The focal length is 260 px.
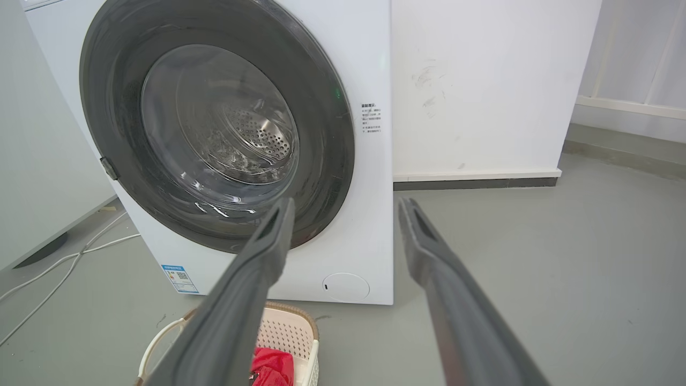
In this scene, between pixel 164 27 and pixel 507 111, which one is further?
pixel 507 111

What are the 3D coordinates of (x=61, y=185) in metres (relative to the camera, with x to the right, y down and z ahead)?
(-1.152, -0.021, 1.048)

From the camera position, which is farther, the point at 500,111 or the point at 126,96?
the point at 500,111

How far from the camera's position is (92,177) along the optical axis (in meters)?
1.184

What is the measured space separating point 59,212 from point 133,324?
713 millimetres

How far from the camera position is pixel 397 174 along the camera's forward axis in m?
1.102

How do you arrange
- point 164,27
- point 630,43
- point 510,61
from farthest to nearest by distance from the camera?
point 630,43 → point 510,61 → point 164,27

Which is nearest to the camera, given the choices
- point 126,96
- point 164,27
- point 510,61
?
point 164,27

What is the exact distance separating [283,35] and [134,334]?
2.769 feet

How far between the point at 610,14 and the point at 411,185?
3.417 ft

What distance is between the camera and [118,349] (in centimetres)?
66.3

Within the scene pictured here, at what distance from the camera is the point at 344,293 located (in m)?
0.663

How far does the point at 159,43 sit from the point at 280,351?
2.034 ft

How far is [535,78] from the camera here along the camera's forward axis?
0.886m

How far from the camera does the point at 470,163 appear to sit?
3.477 feet

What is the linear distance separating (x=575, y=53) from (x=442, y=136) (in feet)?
1.598

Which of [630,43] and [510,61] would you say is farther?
[630,43]

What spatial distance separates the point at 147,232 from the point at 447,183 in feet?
3.422

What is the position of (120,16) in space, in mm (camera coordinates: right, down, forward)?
(-316, -250, 365)

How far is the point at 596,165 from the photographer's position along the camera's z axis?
3.798ft

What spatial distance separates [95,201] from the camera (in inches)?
46.97

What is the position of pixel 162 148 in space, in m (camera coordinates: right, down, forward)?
(-0.361, -0.086, 0.531)

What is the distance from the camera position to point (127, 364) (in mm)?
624
